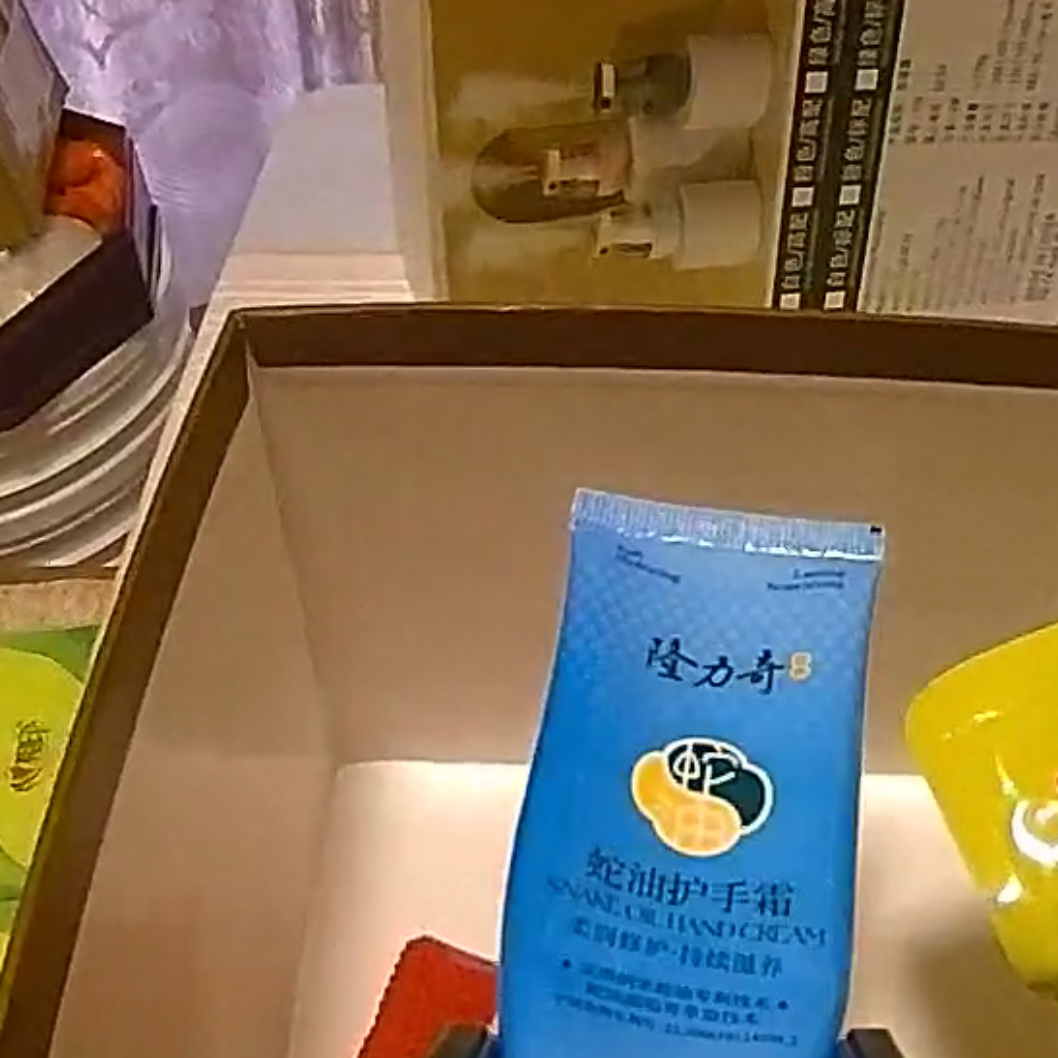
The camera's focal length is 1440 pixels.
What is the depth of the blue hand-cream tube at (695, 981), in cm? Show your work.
Physical size ≈ 3.9 cm
Edges: (499, 964), (844, 994)
Apparent size = sqrt((844 - 499)^2 + (994 - 964)^2) = 346 px
Distance from the camera = focal length * physical size / apparent size = 1440 * 3.9 / 346 = 16.2 cm
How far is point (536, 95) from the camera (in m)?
0.313
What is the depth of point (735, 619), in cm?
18.9
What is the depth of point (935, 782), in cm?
19.7
